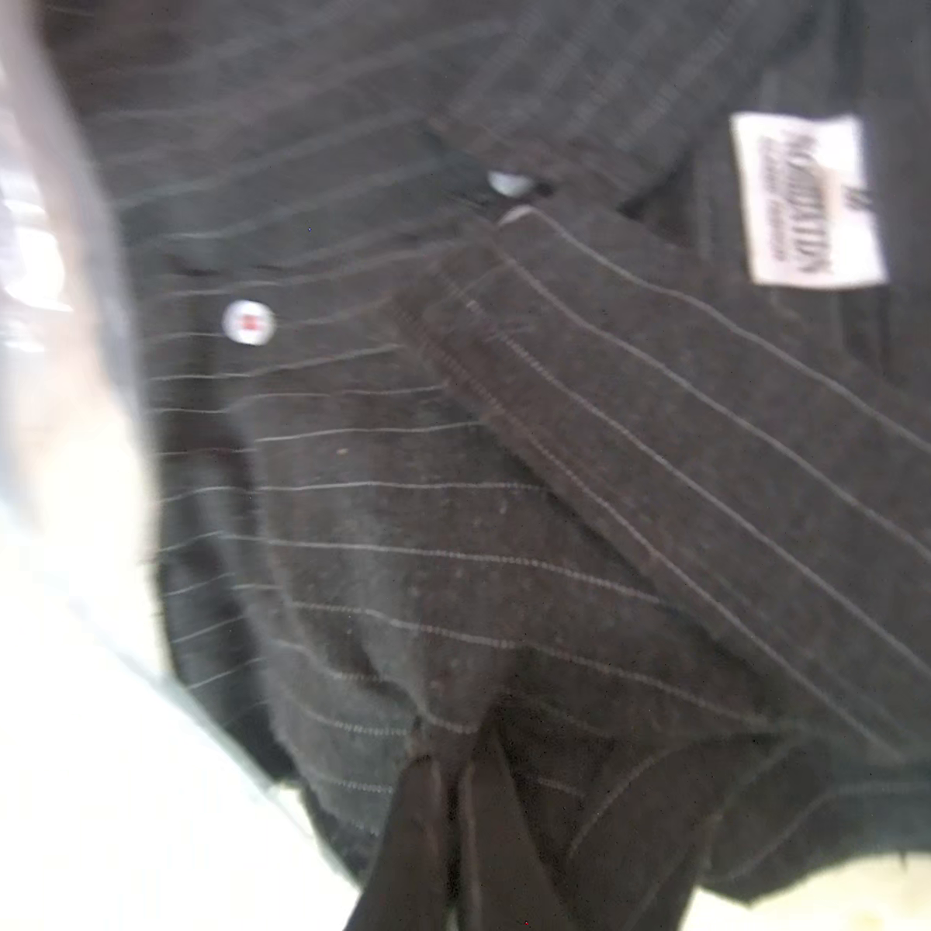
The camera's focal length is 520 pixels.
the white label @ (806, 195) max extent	30mm
